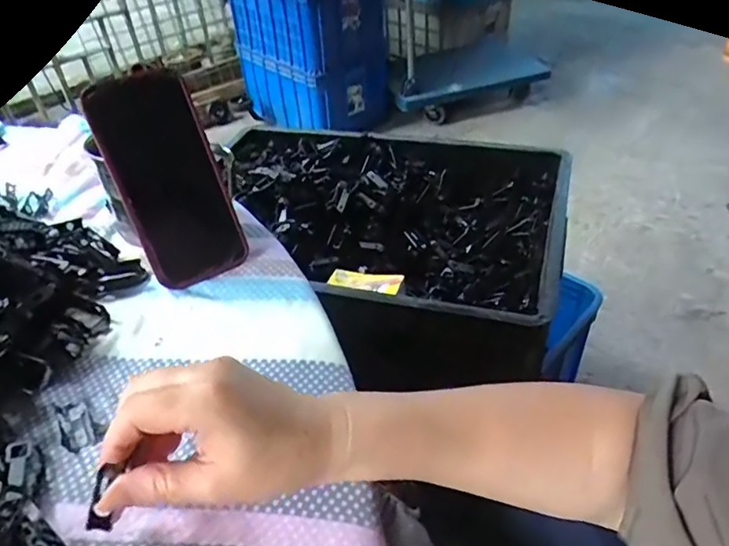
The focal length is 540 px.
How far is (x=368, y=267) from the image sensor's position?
866 mm

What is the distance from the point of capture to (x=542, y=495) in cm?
31.8

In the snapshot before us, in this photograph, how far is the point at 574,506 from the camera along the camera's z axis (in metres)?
0.320

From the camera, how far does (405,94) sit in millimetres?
2538

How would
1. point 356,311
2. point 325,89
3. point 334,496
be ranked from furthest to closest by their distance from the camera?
point 325,89 → point 356,311 → point 334,496

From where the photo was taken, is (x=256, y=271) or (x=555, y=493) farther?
(x=256, y=271)

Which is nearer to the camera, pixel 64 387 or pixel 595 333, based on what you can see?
pixel 64 387

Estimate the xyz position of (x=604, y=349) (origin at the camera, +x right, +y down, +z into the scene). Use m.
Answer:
(0.611, 0.195, 1.373)

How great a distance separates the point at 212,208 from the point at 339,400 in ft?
0.699

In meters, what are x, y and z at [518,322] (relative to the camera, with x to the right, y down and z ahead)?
(0.174, 0.056, 0.611)

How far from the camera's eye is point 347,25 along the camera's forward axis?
2.266m

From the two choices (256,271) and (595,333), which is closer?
(256,271)

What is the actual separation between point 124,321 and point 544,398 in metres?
0.306

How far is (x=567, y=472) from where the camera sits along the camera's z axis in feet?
1.010

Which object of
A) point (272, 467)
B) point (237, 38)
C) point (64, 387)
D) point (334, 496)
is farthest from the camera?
point (237, 38)

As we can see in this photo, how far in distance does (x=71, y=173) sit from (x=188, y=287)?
0.816ft

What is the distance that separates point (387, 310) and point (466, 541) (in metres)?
0.314

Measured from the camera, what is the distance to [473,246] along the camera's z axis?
85.3 centimetres

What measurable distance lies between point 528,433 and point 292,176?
0.688 m

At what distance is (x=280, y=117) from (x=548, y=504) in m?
2.460

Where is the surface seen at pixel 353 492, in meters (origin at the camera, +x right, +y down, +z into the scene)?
(-0.006, 0.121, 0.298)

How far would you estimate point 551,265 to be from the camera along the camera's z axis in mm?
689

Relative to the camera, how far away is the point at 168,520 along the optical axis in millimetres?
291
